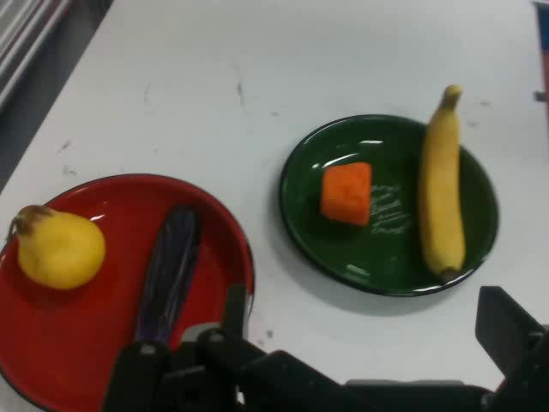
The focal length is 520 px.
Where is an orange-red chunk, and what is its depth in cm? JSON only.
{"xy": [347, 193], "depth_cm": 49.0}
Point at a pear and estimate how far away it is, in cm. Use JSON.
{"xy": [59, 249], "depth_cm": 45.0}
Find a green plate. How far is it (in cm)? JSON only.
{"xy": [386, 267], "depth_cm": 50.5}
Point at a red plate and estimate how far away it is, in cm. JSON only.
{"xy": [104, 344], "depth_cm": 46.9}
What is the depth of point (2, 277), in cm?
47.4
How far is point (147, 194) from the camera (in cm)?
53.5
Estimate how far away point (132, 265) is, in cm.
51.2
